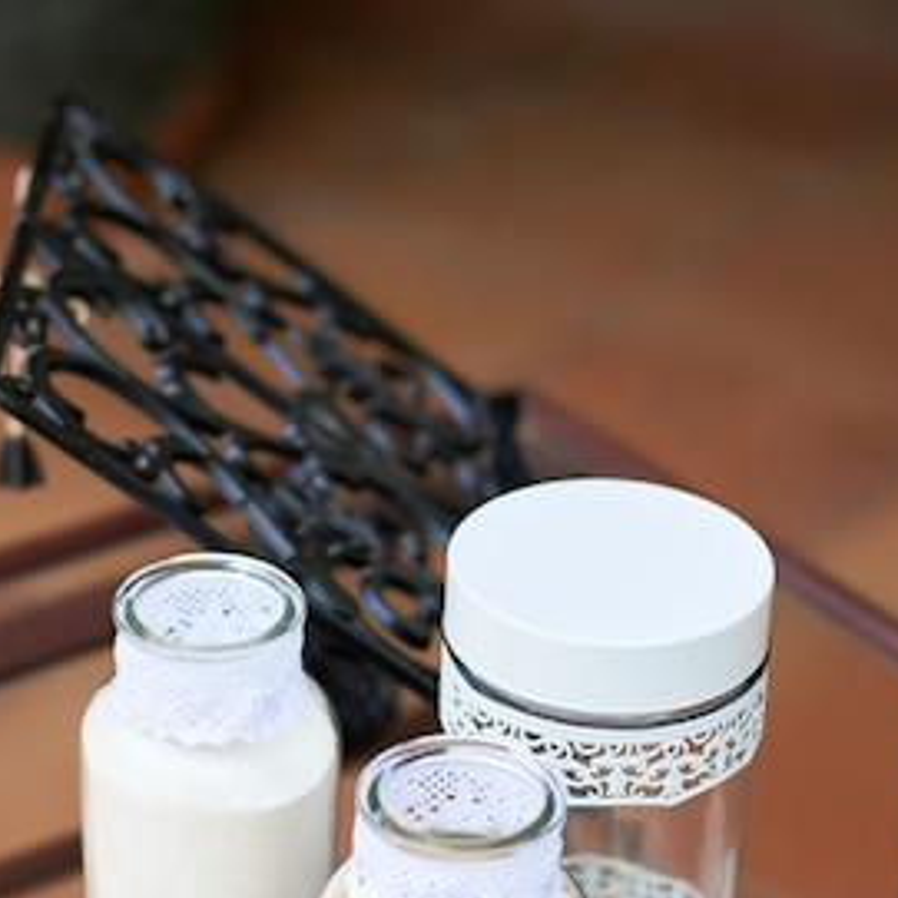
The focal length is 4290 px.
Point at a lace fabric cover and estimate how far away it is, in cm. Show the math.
Position in the image: (614, 747)
Edge pixels: (439, 717), (750, 760)
Apparent size = √((750 − 439)² + (760 − 717)²) = 314 px
Real size ≈ 9.6 cm
Distance = focal length × real size / apparent size = 4290 × 9.6 / 314 = 131.2 cm
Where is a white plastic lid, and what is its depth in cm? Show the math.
Position in the image: (608, 598)
Edge pixels: (449, 588), (767, 608)
Apparent size = √((767 − 449)² + (608 − 588)²) = 319 px
Real size ≈ 9.7 cm
Distance = focal length × real size / apparent size = 4290 × 9.7 / 319 = 130.4 cm
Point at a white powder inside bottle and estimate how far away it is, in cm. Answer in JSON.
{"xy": [207, 893], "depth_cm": 137.1}
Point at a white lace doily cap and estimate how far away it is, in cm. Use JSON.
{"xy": [455, 843], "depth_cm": 123.5}
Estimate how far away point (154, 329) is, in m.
1.530
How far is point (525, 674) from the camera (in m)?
1.303
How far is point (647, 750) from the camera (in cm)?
130.8
